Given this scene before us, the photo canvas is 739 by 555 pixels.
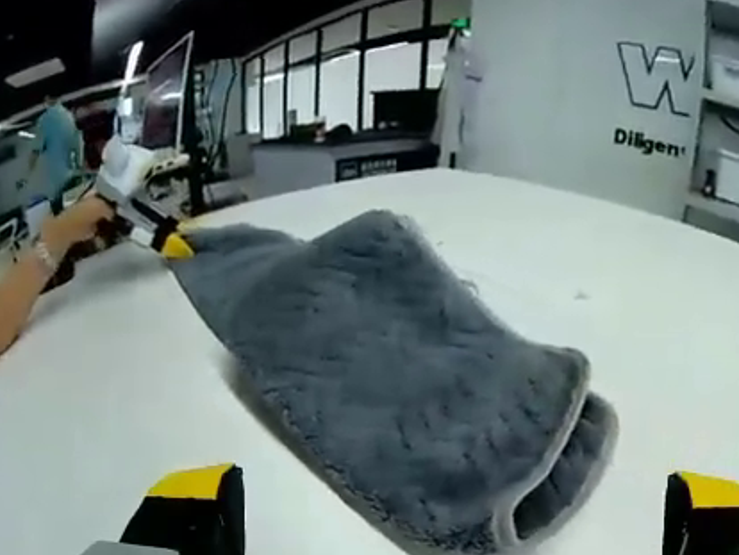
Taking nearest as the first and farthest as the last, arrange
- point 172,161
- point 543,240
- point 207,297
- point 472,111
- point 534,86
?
point 207,297 < point 543,240 < point 172,161 < point 534,86 < point 472,111

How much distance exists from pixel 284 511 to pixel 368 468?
0.052 meters

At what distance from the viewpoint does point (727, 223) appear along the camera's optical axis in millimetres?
1489

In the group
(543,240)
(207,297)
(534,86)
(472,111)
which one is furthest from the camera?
(472,111)

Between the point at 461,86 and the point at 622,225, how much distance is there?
7.234 feet

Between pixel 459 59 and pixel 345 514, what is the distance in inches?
111.10

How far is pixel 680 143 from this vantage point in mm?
1658

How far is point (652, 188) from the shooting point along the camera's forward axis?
190.7 centimetres

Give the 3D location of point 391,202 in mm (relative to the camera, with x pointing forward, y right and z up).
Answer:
(749, 42, 150)

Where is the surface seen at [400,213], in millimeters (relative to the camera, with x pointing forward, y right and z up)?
(673, 54, 116)

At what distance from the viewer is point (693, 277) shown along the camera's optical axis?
38.9 centimetres

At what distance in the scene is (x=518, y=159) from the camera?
2.521 meters

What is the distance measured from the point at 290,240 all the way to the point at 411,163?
7.714ft

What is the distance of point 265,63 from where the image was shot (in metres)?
5.829

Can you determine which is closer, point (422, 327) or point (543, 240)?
point (422, 327)

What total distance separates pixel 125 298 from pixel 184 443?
29.1 centimetres

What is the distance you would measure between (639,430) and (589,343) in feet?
0.349

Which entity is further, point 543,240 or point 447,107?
point 447,107

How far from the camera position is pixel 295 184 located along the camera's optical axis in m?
2.677

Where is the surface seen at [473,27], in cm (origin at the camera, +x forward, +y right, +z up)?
(236.0, 68.5, 193.9)

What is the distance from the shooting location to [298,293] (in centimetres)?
26.3

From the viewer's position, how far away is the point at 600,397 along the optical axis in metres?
0.206

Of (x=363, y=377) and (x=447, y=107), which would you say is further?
(x=447, y=107)
